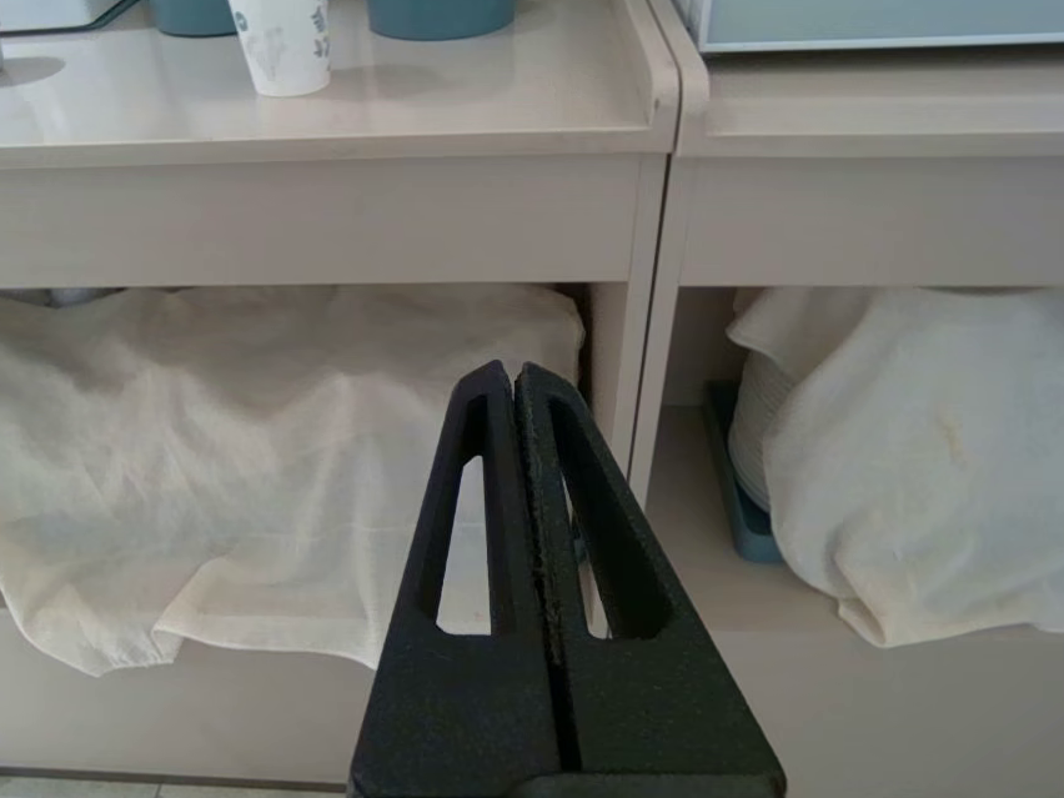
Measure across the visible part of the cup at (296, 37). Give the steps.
Actual span ≈ 5.7 cm
Edges: (240, 39), (329, 37)
Span in the image = sqrt((329 - 240)^2 + (39 - 37)^2) = 89 px
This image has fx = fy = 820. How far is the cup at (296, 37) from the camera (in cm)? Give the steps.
Distance = focal length * actual span / span in the image = 820 * 5.7 / 89 = 52.5 cm
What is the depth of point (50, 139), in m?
0.511
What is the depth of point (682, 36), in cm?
50.3
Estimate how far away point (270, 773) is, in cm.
105.1
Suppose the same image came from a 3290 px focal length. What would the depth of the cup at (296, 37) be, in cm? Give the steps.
Distance = focal length * actual span / span in the image = 3290 * 5.7 / 89 = 210.7 cm
